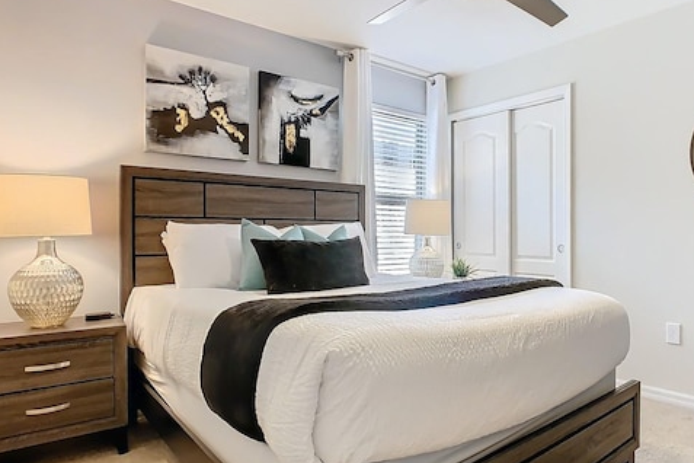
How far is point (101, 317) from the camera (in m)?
2.60
